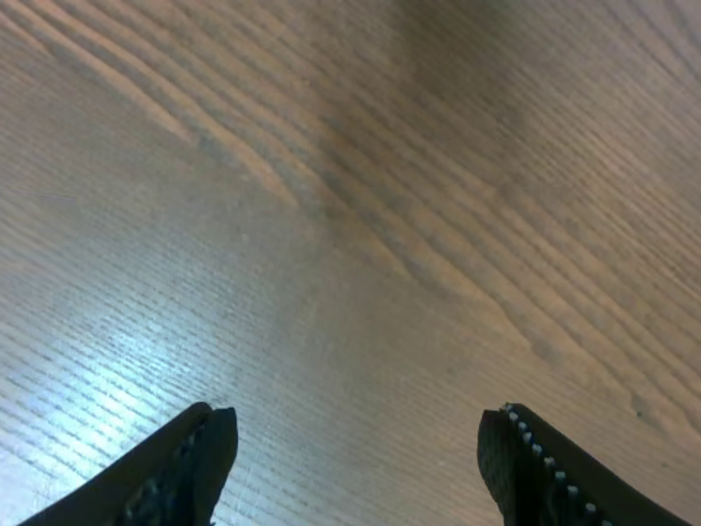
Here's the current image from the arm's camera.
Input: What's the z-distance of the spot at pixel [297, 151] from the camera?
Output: approx. 25.1 centimetres
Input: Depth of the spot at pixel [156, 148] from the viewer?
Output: approx. 23.9 centimetres
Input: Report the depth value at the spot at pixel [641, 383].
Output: approx. 29.7 centimetres
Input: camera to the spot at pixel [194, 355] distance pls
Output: approx. 24.8 centimetres
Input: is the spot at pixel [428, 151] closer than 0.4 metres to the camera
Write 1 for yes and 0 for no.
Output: 1
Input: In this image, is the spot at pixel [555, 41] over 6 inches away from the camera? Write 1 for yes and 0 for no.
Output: 1
